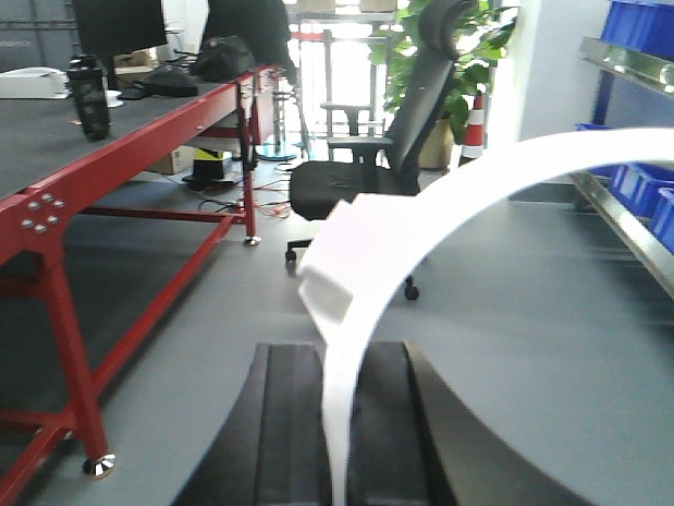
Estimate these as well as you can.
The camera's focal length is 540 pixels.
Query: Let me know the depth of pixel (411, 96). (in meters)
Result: About 2.019 meters
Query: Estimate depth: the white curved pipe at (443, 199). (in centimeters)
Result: About 9.0 centimeters
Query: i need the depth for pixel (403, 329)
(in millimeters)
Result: About 1938 millimeters
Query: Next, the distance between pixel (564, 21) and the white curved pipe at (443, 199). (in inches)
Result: About 110.5 inches
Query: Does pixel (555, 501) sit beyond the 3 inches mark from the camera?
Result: Nope
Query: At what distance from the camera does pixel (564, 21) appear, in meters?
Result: About 2.475 meters
